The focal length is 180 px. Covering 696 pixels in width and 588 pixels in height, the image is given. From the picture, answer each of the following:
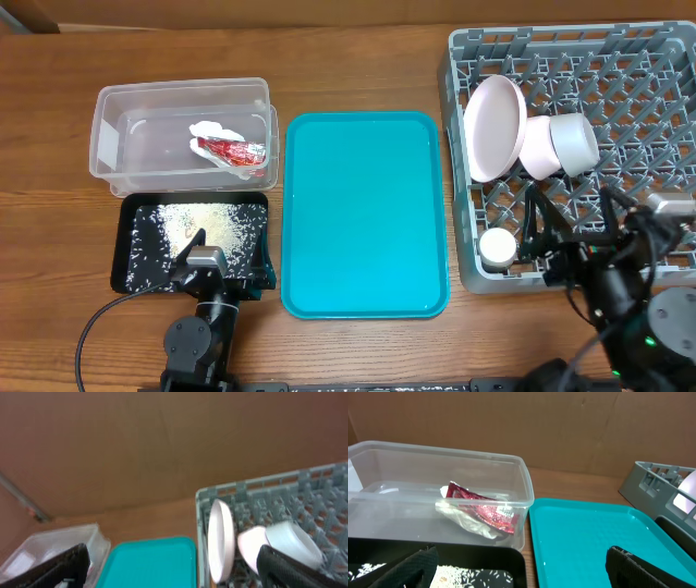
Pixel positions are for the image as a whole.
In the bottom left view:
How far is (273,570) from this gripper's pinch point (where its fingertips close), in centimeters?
4.9

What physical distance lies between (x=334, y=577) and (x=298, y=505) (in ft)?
0.678

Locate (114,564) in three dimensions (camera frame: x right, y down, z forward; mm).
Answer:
(-194, 253, 588)

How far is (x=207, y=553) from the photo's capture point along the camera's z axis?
46.7 cm

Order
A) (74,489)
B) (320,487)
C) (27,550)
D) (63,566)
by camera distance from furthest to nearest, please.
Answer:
(74,489) > (27,550) > (320,487) > (63,566)

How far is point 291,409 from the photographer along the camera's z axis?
516 mm

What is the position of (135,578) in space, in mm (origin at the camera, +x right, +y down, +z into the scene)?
(-111, 266, 524)

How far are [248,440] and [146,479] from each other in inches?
16.02

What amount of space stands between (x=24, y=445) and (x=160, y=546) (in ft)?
2.212

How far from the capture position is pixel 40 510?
955 millimetres

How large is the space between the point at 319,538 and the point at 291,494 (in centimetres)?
18.3

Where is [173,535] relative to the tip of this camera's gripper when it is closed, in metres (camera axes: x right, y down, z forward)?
(0.003, 0.128, 0.521)

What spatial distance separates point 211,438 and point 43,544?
2.501 ft

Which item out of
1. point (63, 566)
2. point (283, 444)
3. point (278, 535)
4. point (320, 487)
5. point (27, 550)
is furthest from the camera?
point (27, 550)

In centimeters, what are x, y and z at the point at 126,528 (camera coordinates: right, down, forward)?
(-18.6, 16.0, 72.3)

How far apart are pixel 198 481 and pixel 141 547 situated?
12.98 inches

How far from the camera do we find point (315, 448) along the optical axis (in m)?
0.574

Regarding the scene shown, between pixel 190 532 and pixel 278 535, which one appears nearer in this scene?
pixel 278 535

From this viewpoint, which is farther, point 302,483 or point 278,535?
point 302,483

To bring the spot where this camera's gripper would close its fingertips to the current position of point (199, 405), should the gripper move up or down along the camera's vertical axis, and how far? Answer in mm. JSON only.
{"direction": "up", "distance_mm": 291}

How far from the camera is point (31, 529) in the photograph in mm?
958

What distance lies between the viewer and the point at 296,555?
331 millimetres

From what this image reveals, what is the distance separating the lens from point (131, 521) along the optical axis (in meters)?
0.745

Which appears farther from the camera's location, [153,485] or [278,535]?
[153,485]

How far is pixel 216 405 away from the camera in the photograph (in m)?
0.534

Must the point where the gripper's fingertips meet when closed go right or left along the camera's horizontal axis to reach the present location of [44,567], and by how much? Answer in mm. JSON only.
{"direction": "left", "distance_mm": 49}

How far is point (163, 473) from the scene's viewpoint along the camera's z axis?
2.302ft
